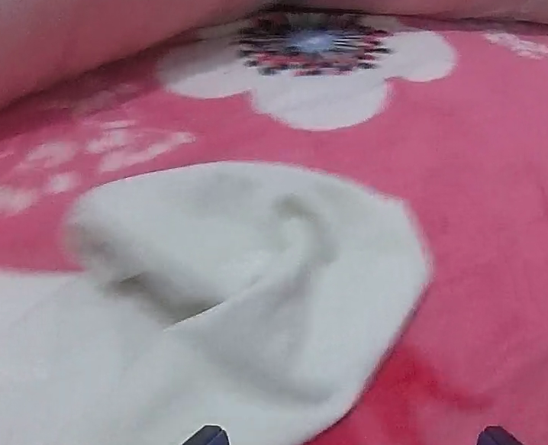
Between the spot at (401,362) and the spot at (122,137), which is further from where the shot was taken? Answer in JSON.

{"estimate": "spot at (122,137)"}

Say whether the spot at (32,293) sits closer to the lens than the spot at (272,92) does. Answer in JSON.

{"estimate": true}

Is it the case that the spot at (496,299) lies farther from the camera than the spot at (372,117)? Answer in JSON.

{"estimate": false}

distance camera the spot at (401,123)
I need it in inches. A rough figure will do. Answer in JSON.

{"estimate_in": 14}

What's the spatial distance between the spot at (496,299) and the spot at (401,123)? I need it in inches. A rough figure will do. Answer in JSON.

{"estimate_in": 6}

